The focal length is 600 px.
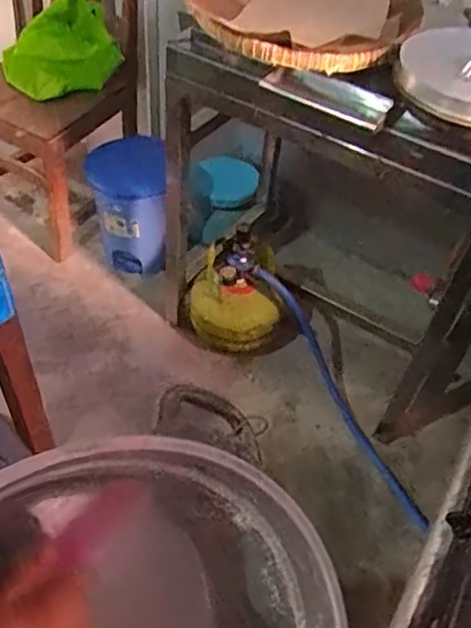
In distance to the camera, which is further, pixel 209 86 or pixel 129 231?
pixel 129 231

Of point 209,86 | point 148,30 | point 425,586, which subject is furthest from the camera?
point 148,30

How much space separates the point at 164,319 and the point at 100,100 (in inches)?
25.05

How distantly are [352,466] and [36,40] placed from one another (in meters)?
1.395

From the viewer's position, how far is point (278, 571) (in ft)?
1.328

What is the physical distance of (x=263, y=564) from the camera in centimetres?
40.7

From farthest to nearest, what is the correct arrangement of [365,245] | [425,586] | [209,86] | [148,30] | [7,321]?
1. [365,245]
2. [148,30]
3. [209,86]
4. [7,321]
5. [425,586]

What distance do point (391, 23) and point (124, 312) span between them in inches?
40.37

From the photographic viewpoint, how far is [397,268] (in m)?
1.774

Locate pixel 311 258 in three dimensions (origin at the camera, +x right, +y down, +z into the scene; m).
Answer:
(0.230, -0.166, 1.830)

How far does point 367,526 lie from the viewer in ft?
4.713

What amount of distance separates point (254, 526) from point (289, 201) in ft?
4.985

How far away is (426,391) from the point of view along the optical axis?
1732mm

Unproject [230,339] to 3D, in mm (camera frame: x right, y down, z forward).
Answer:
(-13, 67, 1555)

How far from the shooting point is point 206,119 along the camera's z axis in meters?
1.323

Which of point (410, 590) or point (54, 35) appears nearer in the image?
point (410, 590)

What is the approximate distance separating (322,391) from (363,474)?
22.4cm

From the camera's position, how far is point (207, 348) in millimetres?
1622

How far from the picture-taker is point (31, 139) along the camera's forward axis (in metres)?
1.578

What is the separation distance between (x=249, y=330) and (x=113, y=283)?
515 mm

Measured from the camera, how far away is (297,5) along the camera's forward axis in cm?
121.2

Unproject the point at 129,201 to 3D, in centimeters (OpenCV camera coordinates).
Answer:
(-28.6, -30.3, 162.4)

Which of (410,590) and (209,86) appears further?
(209,86)
